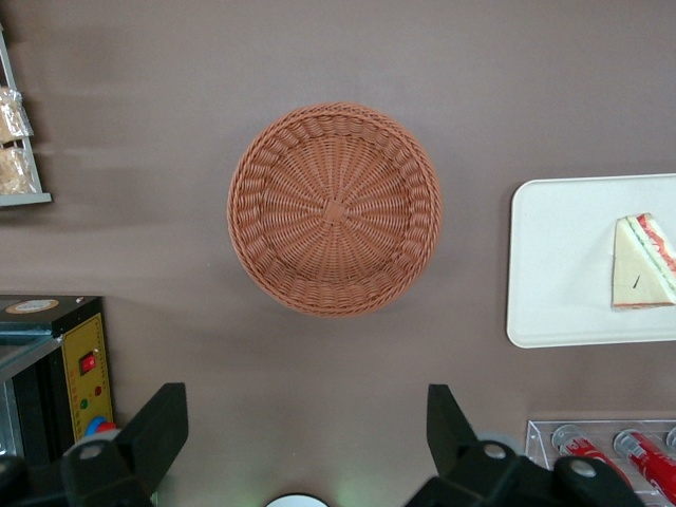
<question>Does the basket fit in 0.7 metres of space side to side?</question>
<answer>yes</answer>
